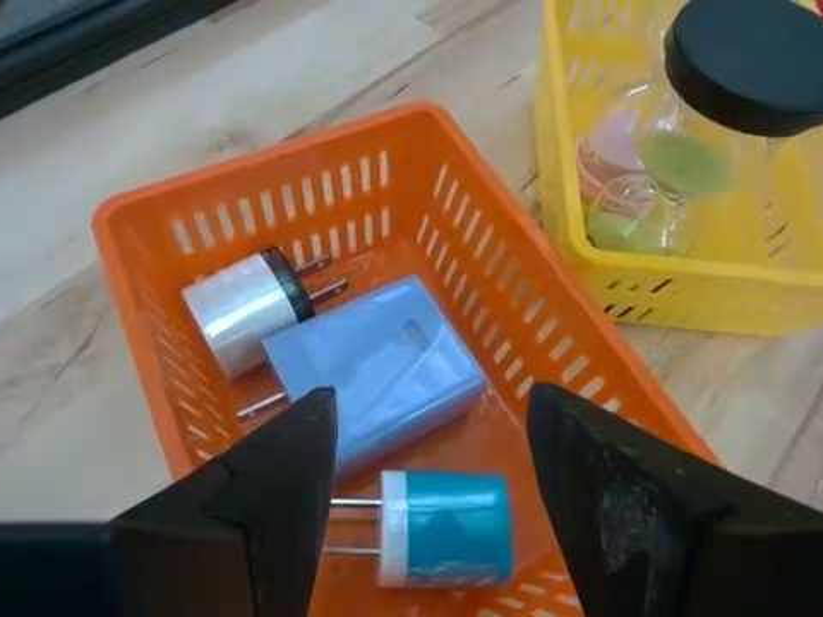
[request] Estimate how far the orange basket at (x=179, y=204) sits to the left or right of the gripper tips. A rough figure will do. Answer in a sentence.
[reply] It comes to 3 inches left.
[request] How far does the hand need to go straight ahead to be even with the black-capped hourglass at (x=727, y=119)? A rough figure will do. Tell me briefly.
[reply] Looks like 2 inches.
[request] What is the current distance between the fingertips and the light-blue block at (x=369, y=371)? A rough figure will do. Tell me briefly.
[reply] Around 2 inches to the light-blue block at (x=369, y=371).
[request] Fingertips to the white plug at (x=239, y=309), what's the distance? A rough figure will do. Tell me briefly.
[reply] About 3 inches.
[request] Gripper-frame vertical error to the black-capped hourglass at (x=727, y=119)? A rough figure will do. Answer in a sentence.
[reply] The gripper should go 2 inches up.
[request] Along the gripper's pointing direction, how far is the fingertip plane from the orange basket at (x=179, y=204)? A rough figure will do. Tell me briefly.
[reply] 3 inches ahead.
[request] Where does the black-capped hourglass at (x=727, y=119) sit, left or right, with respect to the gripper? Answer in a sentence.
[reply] The answer is right.
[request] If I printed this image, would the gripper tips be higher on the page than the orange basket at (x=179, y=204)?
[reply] No.
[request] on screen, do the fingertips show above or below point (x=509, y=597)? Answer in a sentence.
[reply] In the image, the fingertips are above point (x=509, y=597).
